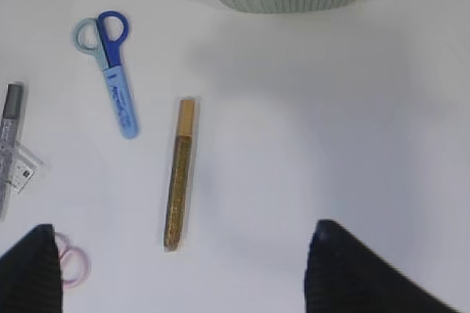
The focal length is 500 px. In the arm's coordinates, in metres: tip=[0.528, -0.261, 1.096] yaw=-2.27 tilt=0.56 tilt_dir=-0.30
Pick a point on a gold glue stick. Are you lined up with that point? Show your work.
Gold glue stick: at (175, 219)
Going straight down, the gripper lands at: (260, 191)
Error right in the image ≈ -0.072 m
Error up in the image ≈ -0.024 m
Image right, in the arm's axes = (cos(yaw), sin(yaw)) = (cos(-2.27), sin(-2.27)) = (-0.644, -0.765)
Image up, in the arm's axes = (-sin(yaw), cos(yaw)) = (0.765, -0.644)
Move = error right × image right + error up × image up = -0.072 × (-0.644, -0.765) + (-0.024) × (0.765, -0.644) = (0.028, 0.071) m
Target = tip + move = (0.528, -0.261) + (0.028, 0.071) = (0.556, -0.190) m
Length of the move = √(0.028² + 0.071²) = 0.076 m
Lined up (within 0.02 m)? 0.076 ≥ 0.02, so no
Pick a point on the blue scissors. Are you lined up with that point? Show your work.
Blue scissors: at (106, 53)
Going straight down, the gripper lands at: (260, 191)
Error right in the image ≈ -0.142 m
Error up in the image ≈ 0.128 m
Image right, in the arm's axes = (cos(yaw), sin(yaw)) = (cos(-2.27), sin(-2.27)) = (-0.644, -0.765)
Image up, in the arm's axes = (-sin(yaw), cos(yaw)) = (0.765, -0.644)
Move = error right × image right + error up × image up = -0.142 × (-0.644, -0.765) + 0.128 × (0.765, -0.644) = (0.189, 0.026) m
Target = tip + move = (0.528, -0.261) + (0.189, 0.026) = (0.717, -0.235) m
Length of the move = √(0.189² + 0.026²) = 0.191 m
Lined up (within 0.02 m)? 0.191 ≥ 0.02, so no
